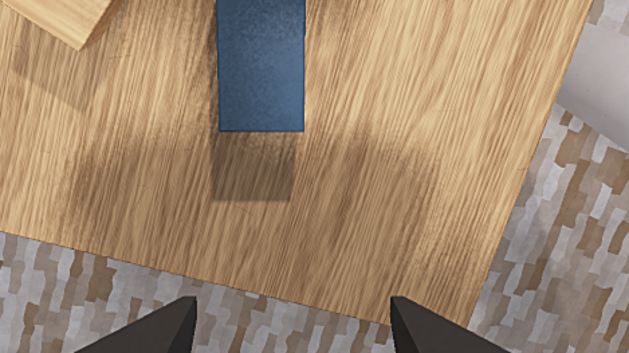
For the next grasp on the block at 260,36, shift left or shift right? left
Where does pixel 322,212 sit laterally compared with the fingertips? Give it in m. 0.02 m right
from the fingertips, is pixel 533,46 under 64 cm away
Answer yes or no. yes
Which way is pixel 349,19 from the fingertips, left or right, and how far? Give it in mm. 35 mm right
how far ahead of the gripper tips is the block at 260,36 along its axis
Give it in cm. 26 cm
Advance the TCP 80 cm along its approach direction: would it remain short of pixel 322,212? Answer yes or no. no
